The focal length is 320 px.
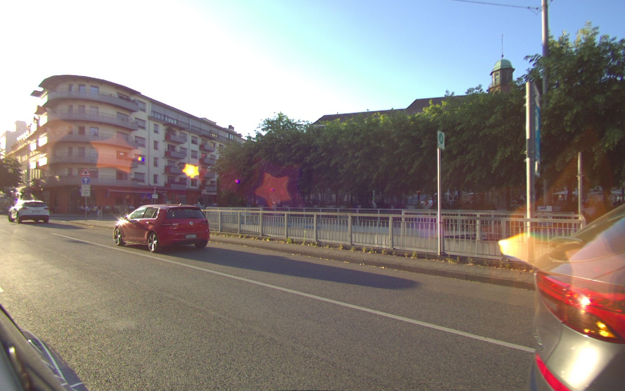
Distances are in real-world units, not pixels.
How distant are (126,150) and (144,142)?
431cm

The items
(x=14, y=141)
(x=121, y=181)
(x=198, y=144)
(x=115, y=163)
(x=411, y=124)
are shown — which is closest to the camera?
(x=411, y=124)

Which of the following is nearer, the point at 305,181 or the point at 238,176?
the point at 305,181

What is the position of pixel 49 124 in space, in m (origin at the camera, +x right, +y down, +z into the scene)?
(-35.73, -9.43, 44.94)

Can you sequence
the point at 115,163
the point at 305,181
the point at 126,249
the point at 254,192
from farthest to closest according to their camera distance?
1. the point at 115,163
2. the point at 254,192
3. the point at 305,181
4. the point at 126,249

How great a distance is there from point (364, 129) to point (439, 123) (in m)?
5.33

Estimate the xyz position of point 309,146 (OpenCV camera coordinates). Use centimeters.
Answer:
(17, -370, 2605)

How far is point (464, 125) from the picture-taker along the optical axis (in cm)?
1667

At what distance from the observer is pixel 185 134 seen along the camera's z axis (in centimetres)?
6274

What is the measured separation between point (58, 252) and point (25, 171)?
70227 mm

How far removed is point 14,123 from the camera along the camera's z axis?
260 ft

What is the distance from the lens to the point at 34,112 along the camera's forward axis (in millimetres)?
50631

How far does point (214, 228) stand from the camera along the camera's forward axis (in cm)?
992

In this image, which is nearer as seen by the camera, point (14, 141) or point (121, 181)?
point (121, 181)

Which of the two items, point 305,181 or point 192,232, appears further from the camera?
point 305,181

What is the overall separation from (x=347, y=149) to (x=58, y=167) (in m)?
43.2

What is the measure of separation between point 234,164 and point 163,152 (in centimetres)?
3397

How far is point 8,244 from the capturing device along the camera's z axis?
38.6ft

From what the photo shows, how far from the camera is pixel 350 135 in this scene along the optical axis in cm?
2431

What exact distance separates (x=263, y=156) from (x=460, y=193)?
49.6 feet

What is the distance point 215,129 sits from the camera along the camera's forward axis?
72746 millimetres

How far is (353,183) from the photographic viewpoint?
2291 centimetres

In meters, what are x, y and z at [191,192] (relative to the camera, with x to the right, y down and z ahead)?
(-23.02, -0.30, 64.54)
